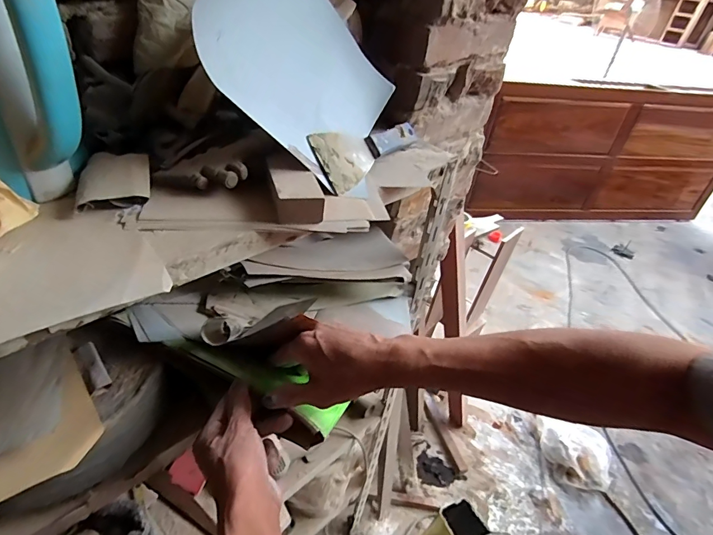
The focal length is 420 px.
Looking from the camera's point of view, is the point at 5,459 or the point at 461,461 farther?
the point at 461,461

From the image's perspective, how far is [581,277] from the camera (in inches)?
93.80

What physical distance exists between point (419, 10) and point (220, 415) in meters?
0.574

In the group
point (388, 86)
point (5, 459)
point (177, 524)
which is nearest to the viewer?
point (5, 459)

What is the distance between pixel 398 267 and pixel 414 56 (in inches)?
12.16

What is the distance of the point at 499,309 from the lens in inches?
82.74

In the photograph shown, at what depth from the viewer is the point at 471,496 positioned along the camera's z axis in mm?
1418

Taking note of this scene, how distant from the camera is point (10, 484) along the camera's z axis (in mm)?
313

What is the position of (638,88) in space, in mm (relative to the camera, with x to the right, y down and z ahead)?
(1477, -940, 2303)

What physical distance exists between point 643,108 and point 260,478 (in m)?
2.719

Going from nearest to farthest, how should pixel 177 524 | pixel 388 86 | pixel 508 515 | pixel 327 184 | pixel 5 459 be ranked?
pixel 5 459 → pixel 327 184 → pixel 388 86 → pixel 177 524 → pixel 508 515

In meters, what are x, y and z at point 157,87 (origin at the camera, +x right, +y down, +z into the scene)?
(-0.222, -0.200, 0.451)

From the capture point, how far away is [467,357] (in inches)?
14.50

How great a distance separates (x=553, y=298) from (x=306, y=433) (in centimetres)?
210.9

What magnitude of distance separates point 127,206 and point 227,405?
22.3 centimetres

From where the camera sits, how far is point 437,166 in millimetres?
576

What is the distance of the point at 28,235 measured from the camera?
1.116 ft

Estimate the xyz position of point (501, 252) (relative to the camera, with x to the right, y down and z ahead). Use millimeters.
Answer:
(443, -45, 1316)

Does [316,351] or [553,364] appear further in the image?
[316,351]

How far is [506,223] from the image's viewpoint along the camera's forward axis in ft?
8.839

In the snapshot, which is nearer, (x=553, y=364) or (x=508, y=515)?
(x=553, y=364)

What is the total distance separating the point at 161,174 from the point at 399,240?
1.567 feet

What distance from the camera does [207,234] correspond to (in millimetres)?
376
